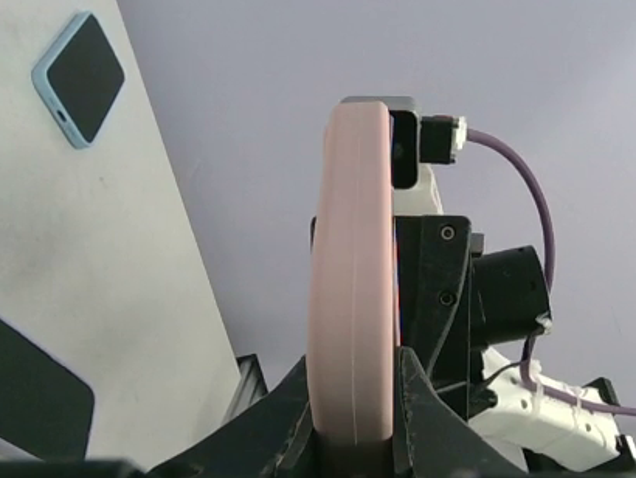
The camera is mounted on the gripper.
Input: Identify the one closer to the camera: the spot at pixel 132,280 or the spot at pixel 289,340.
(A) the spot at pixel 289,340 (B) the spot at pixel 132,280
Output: (B) the spot at pixel 132,280
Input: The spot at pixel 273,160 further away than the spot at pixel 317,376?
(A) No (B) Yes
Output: (B) Yes
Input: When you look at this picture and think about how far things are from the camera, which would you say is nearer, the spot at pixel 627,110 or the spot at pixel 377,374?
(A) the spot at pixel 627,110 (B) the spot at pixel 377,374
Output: (B) the spot at pixel 377,374
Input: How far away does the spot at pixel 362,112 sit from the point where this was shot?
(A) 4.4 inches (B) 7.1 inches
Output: (A) 4.4 inches
